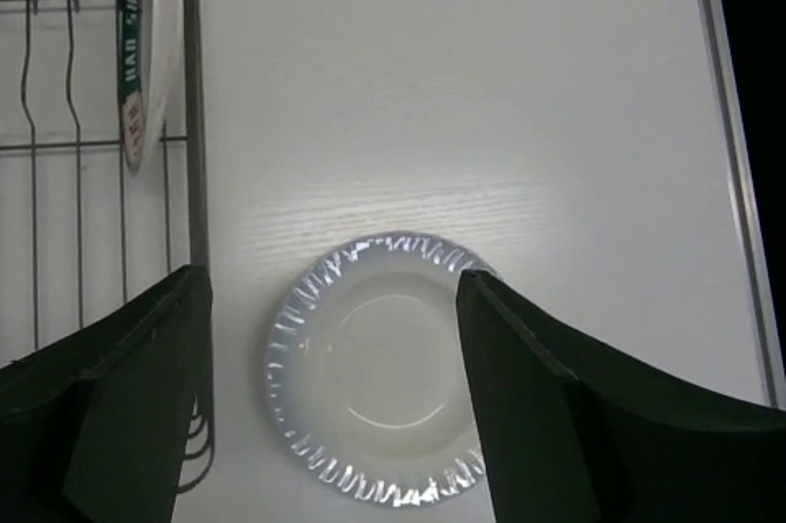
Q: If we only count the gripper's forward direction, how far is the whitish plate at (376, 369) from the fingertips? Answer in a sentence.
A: The along-axis distance from the fingertips to the whitish plate at (376, 369) works out to 12.2 cm.
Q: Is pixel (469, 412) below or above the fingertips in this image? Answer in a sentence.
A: In the image, pixel (469, 412) is below the fingertips.
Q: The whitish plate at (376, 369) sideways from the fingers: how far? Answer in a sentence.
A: The lateral move that lines the hand up with the whitish plate at (376, 369) is 3.1 cm right.
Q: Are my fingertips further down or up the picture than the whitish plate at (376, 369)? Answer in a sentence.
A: The fingertips are further up in the picture.
